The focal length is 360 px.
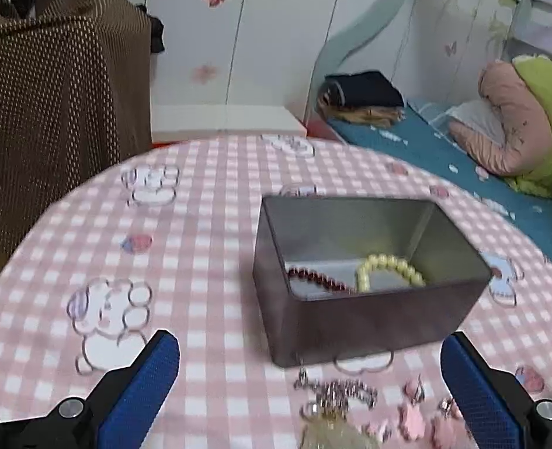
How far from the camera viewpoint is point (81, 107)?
0.63 m

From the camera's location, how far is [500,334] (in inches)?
9.73

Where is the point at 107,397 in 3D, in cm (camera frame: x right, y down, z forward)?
(-4.3, 4.2, 7.4)

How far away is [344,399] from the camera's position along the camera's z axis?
197mm

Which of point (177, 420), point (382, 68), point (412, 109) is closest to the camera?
point (177, 420)

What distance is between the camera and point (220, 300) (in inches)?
9.84

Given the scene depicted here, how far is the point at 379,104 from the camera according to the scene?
4.590 ft

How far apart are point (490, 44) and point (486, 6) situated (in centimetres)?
23.5

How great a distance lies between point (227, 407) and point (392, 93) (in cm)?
146.8

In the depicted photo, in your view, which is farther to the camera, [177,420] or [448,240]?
[448,240]

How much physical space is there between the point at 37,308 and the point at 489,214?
0.50 m

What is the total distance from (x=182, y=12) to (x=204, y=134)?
0.53 metres

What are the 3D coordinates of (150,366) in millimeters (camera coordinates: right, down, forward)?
(-36, 39, 92)

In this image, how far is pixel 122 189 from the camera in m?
0.34

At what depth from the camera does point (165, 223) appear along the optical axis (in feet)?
1.02

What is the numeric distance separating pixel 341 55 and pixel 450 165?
69.1cm

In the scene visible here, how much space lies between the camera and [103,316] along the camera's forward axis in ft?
0.72

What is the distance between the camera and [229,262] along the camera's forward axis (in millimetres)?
283

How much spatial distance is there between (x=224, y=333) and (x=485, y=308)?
223mm

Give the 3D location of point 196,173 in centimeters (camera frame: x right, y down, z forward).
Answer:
(-8.8, -5.6, 38.6)

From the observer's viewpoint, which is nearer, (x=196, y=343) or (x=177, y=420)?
(x=177, y=420)

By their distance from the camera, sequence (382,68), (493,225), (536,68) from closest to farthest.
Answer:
(493,225) → (536,68) → (382,68)
